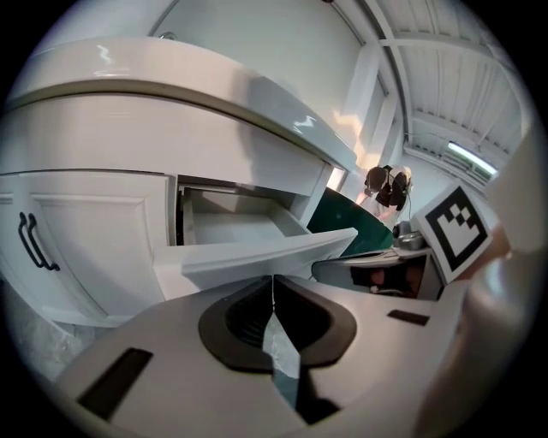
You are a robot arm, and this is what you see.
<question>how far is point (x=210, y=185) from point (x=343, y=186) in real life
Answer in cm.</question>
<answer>203.1</answer>
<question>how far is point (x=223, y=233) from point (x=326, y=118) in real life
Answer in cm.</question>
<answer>121.1</answer>
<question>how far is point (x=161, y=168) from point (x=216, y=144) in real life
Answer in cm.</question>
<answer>7.3</answer>
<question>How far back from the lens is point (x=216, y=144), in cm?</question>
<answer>14.3</answer>
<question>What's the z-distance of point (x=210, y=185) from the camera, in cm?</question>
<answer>28.6</answer>
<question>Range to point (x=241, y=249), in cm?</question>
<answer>10.8</answer>
